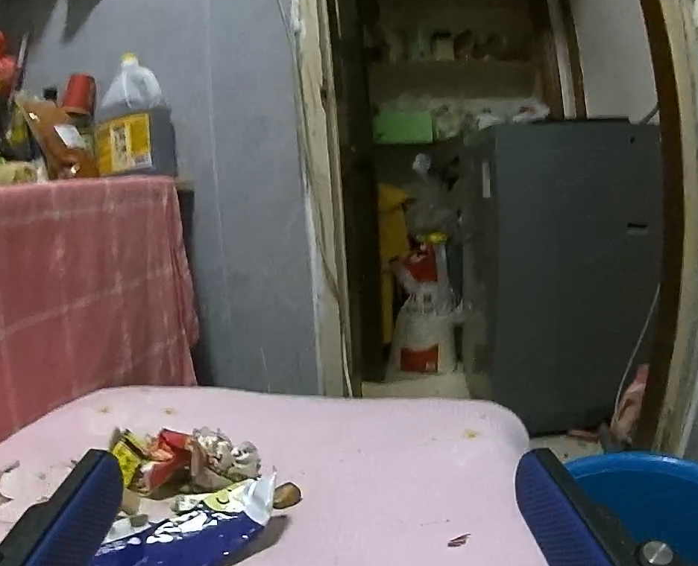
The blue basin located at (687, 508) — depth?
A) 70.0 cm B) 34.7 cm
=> B
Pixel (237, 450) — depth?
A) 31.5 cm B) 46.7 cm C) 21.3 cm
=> A
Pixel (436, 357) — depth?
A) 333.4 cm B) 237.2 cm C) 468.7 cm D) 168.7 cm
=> D
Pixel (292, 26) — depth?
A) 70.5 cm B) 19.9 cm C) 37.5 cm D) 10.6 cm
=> A
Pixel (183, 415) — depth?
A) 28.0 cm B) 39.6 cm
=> B
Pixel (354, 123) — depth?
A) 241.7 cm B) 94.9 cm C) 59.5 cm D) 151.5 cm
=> D
